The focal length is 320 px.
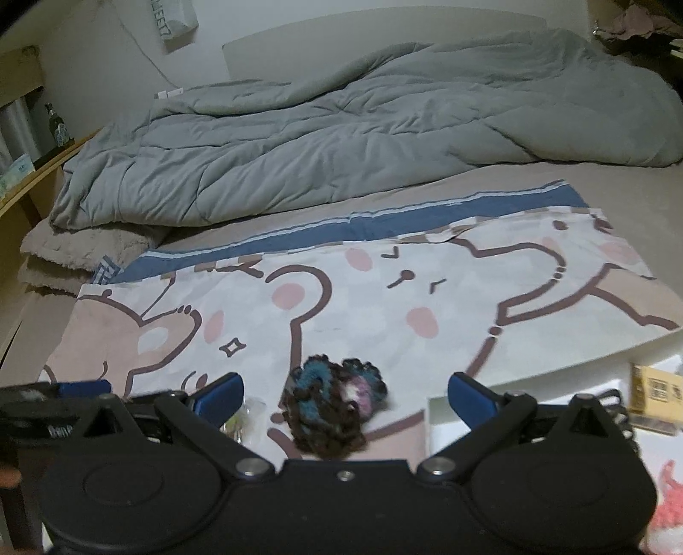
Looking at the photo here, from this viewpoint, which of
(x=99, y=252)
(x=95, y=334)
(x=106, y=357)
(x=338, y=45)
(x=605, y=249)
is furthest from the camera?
(x=338, y=45)

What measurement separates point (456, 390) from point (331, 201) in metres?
0.534

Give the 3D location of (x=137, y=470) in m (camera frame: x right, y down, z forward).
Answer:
(-0.042, 0.035, 0.046)

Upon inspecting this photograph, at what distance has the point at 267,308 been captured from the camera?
1.278 ft

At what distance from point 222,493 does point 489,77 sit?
94.7 centimetres

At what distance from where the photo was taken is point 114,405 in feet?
0.213

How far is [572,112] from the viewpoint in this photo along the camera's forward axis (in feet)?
1.696

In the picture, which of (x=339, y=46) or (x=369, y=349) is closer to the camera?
(x=369, y=349)

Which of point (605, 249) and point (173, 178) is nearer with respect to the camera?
point (605, 249)

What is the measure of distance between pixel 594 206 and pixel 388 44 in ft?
2.699

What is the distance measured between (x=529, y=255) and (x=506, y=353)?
155 mm

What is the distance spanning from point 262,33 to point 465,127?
0.764 m

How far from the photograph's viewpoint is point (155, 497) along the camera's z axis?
0.133 feet

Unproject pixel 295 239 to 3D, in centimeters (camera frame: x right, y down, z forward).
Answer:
(-8.4, -9.0, 49.2)

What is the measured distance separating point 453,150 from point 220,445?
635 mm

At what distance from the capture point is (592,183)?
469 mm

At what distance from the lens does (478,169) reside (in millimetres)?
567

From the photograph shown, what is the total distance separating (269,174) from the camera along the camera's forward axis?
575 mm

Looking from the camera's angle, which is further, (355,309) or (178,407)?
(355,309)

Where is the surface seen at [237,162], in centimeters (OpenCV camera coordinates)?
(-23.0, -27.8, 58.9)

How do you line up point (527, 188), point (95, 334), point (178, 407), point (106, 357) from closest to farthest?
1. point (178, 407)
2. point (106, 357)
3. point (95, 334)
4. point (527, 188)

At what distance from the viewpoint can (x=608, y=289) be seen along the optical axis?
0.925ft

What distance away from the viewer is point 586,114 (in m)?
0.509
